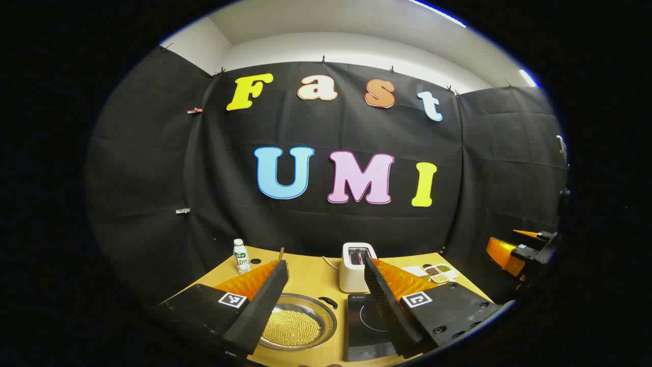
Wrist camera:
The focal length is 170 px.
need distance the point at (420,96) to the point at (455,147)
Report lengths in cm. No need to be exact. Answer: Roughly 47 cm in a straight line.
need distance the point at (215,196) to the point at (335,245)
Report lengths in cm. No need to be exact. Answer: Roughly 80 cm in a straight line.
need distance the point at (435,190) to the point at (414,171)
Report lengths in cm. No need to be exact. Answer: Roughly 21 cm in a straight line.
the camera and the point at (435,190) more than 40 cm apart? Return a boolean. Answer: true
